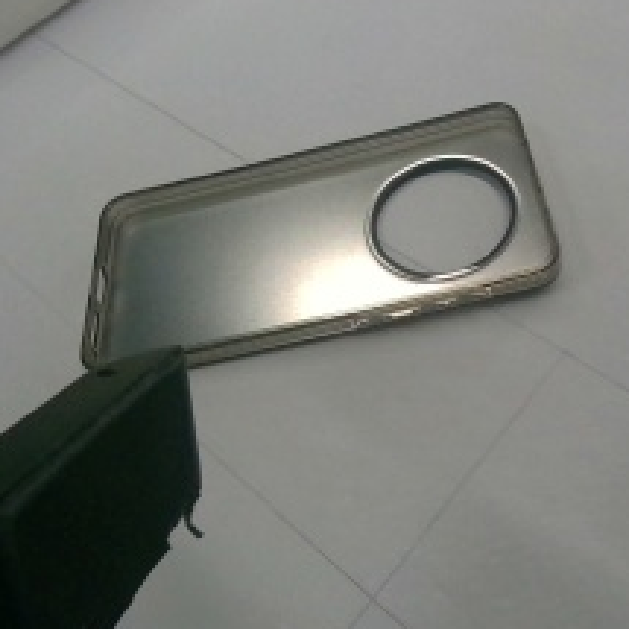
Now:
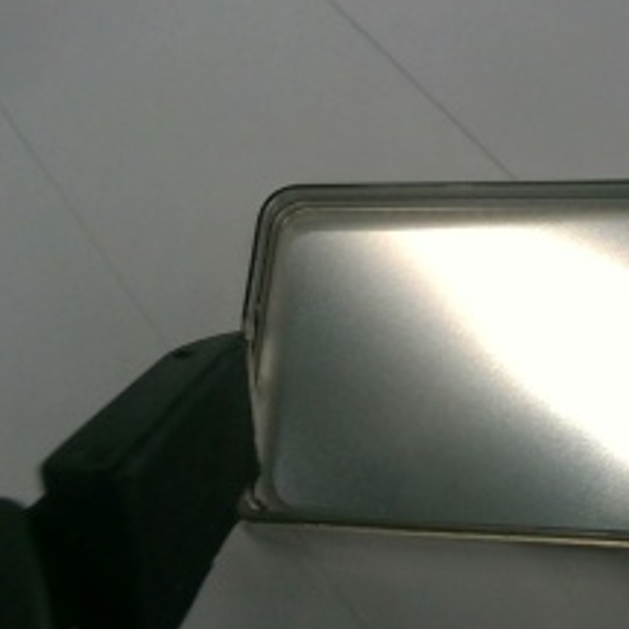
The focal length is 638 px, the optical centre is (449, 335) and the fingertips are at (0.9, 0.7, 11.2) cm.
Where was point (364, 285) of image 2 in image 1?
[170, 242]
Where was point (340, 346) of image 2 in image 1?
[160, 279]
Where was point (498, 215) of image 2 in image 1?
[244, 187]
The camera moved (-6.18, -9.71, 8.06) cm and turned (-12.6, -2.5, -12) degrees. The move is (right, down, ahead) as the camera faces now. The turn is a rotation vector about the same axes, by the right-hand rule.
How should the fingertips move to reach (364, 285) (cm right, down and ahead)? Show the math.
Same point in image 1: (170, 242)
Lens distortion: small
With the camera's turn undone = (170, 242) rotated by (12.6, 2.5, 12) degrees = (226, 38)
Shift in y = 38 − 285 = -247 px
Pixels from centre = 38 − 335 = -297 px
Depth = (focal length × move down − pixels from centre × move ahead) ÷ shift = (638 × (-9.71) − (-297) × 8.06) ÷ (-247) = (-6194.98 − (-2393.82)) ÷ (-247) = -3801.16 ÷ (-247) = 15.4 cm
Right of the camera = (x − centre x) × depth ÷ focal length = (364 − 449) × 15.4 ÷ 638 = -2.1 cm
Down from the camera = (y − centre y) × depth ÷ focal length = (285 − 335) × 15.4 ÷ 638 = -1.2 cm
Offset = (right, down, depth) − fingertips = (-2.1, -1.2, 15.4) − (0.9, 0.7, 11.2) = (-3.0, -1.9, 4.2) cm
Would closing now pinch that exact spot? no
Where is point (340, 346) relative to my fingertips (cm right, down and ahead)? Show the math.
Same point in image 1: (160, 279)
Lens distortion: small
With the camera's turn undone = (160, 279) rotated by (12.6, 2.5, 12) degrees = (211, 76)
Shift in y = 76 − 346 = -270 px
Pixels from centre = 76 − 335 = -259 px
Depth = (focal length × move down − pixels from centre × move ahead) ÷ shift = (638 × (-9.71) − (-259) × 8.06) ÷ (-270) = (-6194.98 − (-2087.54)) ÷ (-270) = -4107.44 ÷ (-270) = 15.2 cm
Right of the camera = (x − centre x) × depth ÷ focal length = (340 − 449) × 15.2 ÷ 638 = -2.6 cm
Down from the camera = (y − centre y) × depth ÷ focal length = (346 − 335) × 15.2 ÷ 638 = 0.3 cm
Offset = (right, down, depth) − fingertips = (-2.6, 0.3, 15.2) − (0.9, 0.7, 11.2) = (-3.5, -0.4, 4.0) cm
Would closing now pinch that exact spot? no
